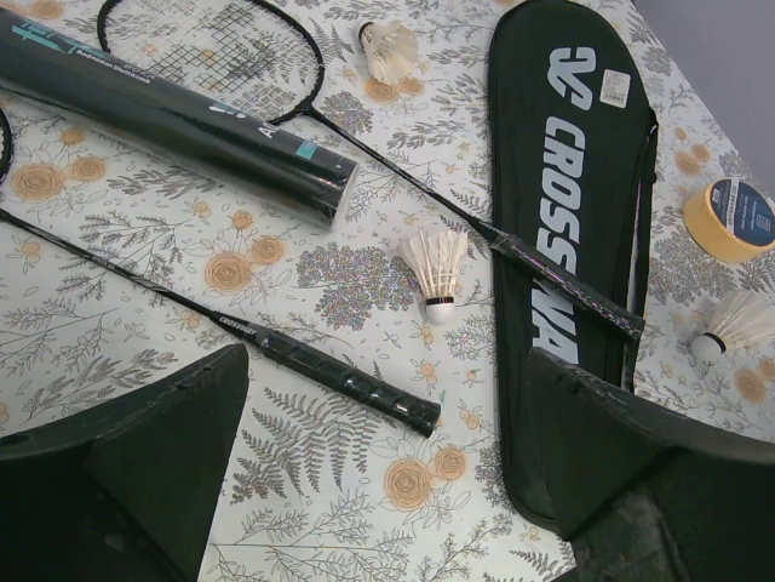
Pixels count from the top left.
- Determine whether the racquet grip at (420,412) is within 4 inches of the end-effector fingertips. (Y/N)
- N
